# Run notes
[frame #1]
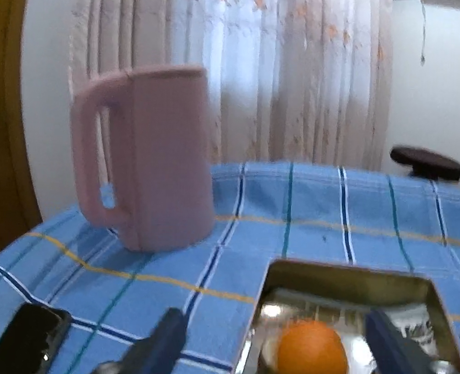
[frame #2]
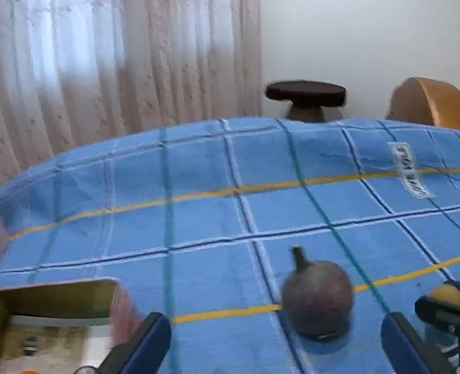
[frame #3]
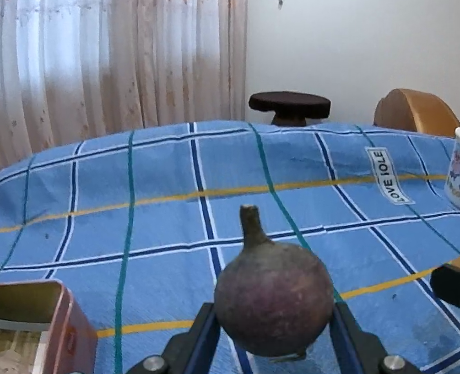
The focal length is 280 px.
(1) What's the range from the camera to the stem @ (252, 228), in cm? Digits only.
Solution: 10.5
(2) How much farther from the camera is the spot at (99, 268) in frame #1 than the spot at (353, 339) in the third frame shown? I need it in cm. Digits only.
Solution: 21.5
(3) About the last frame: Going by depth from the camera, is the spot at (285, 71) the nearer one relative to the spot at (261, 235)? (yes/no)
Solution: no
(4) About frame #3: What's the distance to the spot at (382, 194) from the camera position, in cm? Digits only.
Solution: 30.7
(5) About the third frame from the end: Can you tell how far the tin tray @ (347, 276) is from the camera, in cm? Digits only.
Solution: 21.4
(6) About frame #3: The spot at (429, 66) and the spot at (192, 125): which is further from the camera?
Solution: spot at (429, 66)
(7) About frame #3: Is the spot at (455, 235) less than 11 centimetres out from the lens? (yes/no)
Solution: no
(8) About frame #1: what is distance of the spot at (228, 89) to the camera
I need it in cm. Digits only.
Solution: 117.8
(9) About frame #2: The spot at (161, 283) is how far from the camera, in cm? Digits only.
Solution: 21.5
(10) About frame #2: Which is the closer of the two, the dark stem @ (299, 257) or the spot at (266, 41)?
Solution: dark stem @ (299, 257)
